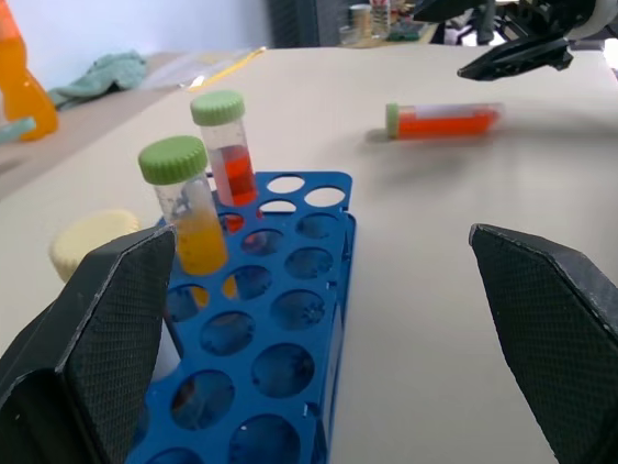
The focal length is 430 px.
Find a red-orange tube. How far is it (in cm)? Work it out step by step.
Position in the image: (445, 119)
Edges: (386, 122), (496, 122)
Span in the image = 496 - 386 = 110 px
Real span ≈ 10.7 cm
Depth = focal length · real span / span in the image = 430 · 10.7 / 110 = 41.8 cm
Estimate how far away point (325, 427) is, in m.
0.18
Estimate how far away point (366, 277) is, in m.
0.29
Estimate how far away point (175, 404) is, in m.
0.18
